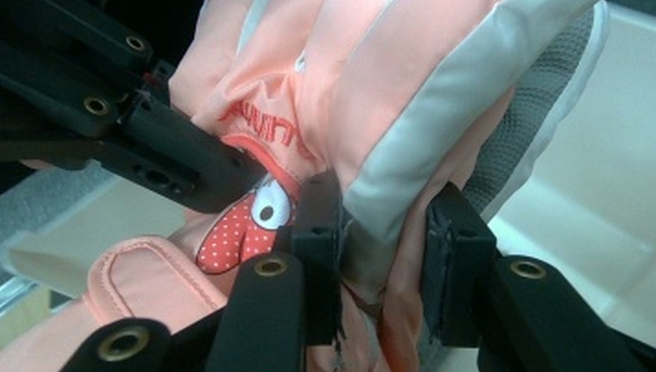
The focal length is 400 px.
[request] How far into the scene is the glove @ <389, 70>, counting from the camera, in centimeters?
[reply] approximately 7.5 cm
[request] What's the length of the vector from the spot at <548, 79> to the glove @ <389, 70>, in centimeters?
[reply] approximately 5.5 cm
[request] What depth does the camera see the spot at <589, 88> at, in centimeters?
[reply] approximately 22.3 cm
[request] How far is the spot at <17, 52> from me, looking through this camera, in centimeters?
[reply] approximately 8.7 cm
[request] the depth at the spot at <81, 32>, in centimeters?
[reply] approximately 11.3 cm
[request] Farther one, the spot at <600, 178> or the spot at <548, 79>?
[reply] the spot at <600, 178>
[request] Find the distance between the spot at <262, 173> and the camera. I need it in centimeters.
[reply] approximately 12.0 cm
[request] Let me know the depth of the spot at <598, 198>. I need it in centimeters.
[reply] approximately 26.9 cm
